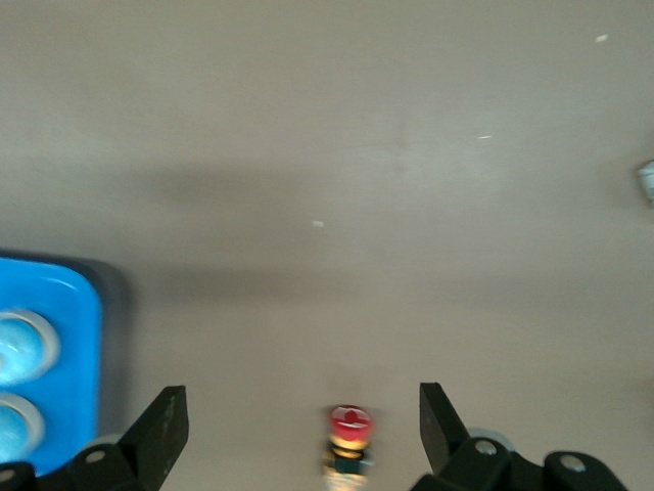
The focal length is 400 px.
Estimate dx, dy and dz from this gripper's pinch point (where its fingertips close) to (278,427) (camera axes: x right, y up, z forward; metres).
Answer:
(-0.040, -0.120, 0.229)

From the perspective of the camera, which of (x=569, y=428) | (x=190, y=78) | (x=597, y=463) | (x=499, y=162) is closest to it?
(x=597, y=463)

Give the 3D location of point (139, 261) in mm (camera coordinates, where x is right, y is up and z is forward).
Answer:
(-172, -13, 357)

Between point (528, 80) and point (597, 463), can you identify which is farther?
point (528, 80)

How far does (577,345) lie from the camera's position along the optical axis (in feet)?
1.288

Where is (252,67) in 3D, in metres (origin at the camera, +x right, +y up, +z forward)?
(-0.065, 0.152, 0.333)

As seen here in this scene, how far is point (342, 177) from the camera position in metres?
0.353

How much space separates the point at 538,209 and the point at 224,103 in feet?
0.980

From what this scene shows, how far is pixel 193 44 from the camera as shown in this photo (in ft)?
1.074

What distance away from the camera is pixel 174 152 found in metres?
0.342

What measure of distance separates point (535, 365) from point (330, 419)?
0.699ft

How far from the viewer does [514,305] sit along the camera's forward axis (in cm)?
38.2

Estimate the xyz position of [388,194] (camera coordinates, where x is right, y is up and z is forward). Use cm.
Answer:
(5.4, 4.7, 35.8)

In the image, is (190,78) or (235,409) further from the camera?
(235,409)

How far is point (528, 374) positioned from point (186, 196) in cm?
37.4

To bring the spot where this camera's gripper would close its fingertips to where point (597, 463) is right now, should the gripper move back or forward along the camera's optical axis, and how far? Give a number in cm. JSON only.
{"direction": "back", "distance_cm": 6.9}

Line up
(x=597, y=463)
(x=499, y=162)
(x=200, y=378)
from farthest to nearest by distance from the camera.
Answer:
(x=200, y=378)
(x=499, y=162)
(x=597, y=463)

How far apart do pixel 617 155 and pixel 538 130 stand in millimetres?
81

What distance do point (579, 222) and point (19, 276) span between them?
1.694ft

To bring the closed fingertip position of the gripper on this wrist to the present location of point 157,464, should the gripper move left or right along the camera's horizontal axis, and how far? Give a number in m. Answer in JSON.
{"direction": "left", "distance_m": 0.043}

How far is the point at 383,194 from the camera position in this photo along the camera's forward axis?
0.357m

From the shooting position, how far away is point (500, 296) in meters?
0.380

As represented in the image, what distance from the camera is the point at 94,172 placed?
342mm

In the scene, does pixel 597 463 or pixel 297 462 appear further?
pixel 297 462

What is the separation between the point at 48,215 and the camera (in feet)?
1.133

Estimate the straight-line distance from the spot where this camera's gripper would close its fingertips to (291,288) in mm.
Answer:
207

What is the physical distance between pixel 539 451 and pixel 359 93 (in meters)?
0.405
